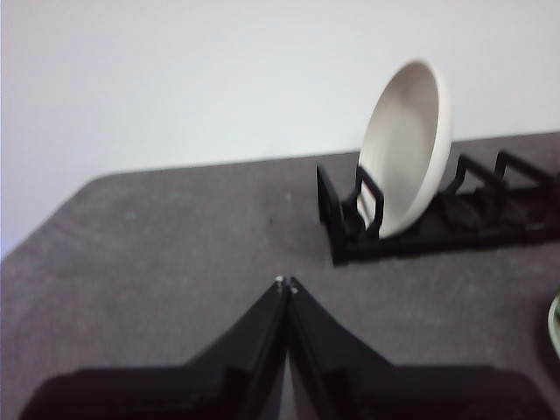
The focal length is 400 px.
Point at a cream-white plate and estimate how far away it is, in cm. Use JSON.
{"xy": [404, 145], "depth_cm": 46.5}
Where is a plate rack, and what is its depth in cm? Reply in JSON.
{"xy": [438, 218], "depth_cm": 50.1}
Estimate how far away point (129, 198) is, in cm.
66.0
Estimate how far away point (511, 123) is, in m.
0.81
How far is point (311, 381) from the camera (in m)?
0.08
